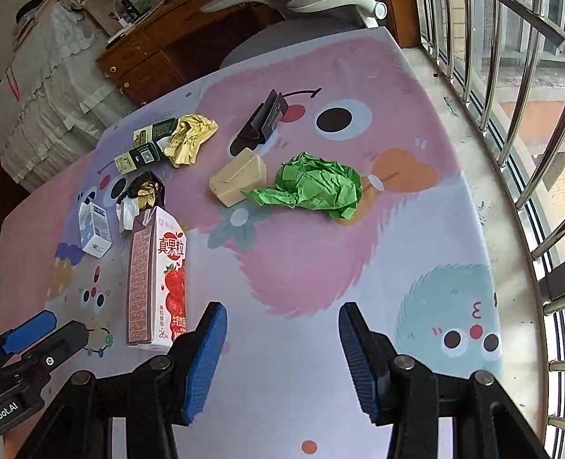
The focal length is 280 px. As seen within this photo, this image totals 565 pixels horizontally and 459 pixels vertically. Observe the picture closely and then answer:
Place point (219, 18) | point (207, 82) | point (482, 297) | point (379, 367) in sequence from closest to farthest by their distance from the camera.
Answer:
point (379, 367) < point (482, 297) < point (207, 82) < point (219, 18)

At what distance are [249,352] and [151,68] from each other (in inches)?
71.61

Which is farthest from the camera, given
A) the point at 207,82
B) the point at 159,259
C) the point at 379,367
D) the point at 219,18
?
the point at 219,18

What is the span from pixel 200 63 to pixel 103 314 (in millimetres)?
1597

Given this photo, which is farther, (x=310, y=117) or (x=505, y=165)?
(x=505, y=165)

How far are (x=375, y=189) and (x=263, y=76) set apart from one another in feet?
1.012

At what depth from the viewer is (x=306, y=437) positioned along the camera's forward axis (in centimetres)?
19.0

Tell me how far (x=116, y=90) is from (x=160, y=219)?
1.932 metres

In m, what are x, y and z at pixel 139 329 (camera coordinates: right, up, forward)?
(-0.138, -0.096, 0.234)

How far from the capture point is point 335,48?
1.364 feet

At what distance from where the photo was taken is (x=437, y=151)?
26.7 cm

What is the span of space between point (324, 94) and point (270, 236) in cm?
22.6

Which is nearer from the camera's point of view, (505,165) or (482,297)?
(482,297)

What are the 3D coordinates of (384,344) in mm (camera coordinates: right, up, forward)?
(37, -41, 90)

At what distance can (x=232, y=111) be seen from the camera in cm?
42.0

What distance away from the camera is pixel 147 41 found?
123.7 cm

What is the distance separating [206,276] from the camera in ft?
0.961

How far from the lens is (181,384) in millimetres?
73

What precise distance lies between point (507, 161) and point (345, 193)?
25.14 inches

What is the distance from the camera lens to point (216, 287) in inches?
11.13

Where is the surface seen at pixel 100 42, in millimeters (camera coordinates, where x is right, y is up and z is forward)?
(-1287, 1335, 1340)

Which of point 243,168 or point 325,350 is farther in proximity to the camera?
point 243,168

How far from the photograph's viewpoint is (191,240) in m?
0.321
